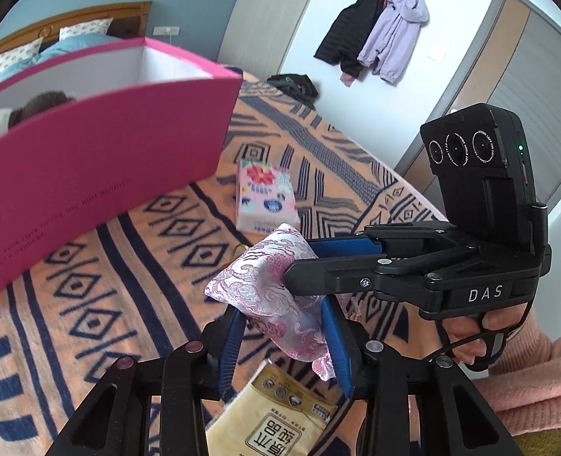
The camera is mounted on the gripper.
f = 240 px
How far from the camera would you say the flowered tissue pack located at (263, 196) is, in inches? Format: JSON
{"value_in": 8.0}
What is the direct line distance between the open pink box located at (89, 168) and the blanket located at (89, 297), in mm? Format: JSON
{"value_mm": 85}
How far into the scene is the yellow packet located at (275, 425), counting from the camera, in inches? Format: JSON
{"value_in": 3.6}
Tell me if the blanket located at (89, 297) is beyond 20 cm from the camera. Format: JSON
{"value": false}
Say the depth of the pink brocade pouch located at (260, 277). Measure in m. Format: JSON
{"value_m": 0.104}
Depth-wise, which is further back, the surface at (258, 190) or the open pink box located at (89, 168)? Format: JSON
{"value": "surface at (258, 190)"}
